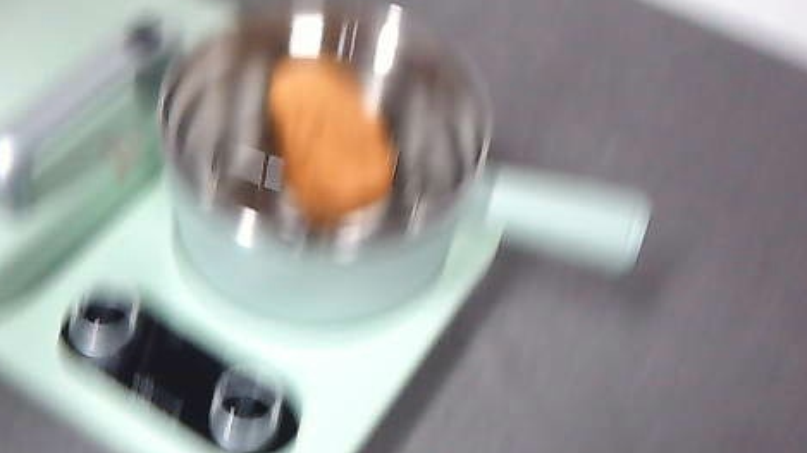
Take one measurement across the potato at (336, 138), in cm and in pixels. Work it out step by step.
True size ≈ 5.3 cm
Endpoints: (278, 151), (384, 129)
Apparent size = √((384 − 278)² + (151 − 129)²) = 108 px
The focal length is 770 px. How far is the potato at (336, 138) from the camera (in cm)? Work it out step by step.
Depth = focal length × true size ÷ apparent size = 770 × 5.3 ÷ 108 = 37.8 cm
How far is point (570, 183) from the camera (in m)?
0.53
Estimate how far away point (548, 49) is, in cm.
59.2
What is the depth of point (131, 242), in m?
0.42
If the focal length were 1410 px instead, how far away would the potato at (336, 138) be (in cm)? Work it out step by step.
Depth = focal length × true size ÷ apparent size = 1410 × 5.3 ÷ 108 = 69.2 cm
